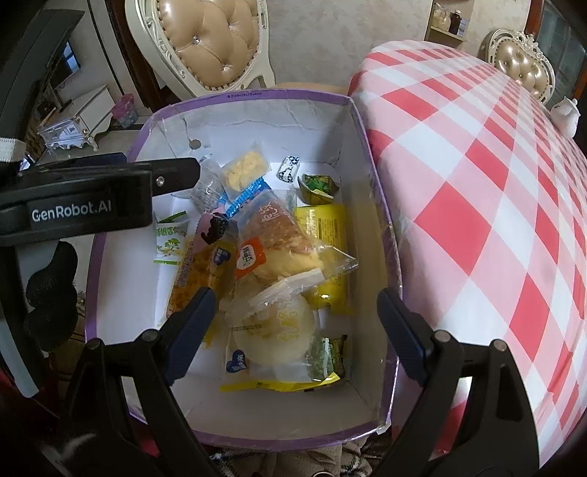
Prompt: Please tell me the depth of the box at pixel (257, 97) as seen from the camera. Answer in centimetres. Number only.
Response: 22.6

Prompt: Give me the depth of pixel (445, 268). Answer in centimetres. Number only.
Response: 10.9

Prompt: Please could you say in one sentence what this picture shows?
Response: The picture shows a gripper over a purple-rimmed bin of assorted plastic bags and packets, next to a table with a red and white checked cloth.

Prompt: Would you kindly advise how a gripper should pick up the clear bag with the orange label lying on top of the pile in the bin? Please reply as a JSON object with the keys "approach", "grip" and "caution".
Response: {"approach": "Come down from above into the open bin, keeping clear of the rim.", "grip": "Close gently on a gathered fold of the plastic or around the body of the bag.", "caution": "Avoid squeezing hard, as the bag is flexible and could tear, and lift slowly so that neighbouring packets are not dragged along."}

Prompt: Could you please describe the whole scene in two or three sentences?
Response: A pale bin with a purple rim holds a jumble of plastic bags and packets, some of them clear and others yellow or green. Beside it is a table covered with a red and white checked cloth, and there are cream tufted chairs with ornate frames in the background. Dark gripper parts come into view at the left and along the bottom.

